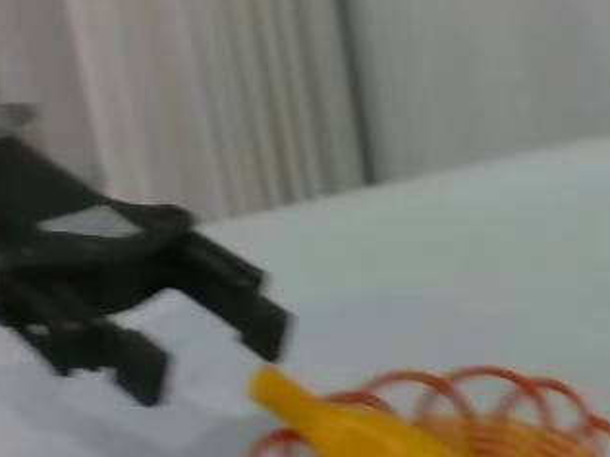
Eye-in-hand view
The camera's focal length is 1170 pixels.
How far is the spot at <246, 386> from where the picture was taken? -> Around 52.3 cm.
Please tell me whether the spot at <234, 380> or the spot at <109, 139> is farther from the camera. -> The spot at <109, 139>.
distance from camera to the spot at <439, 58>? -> Around 153.0 cm.
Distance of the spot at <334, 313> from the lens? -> Around 58.9 cm.
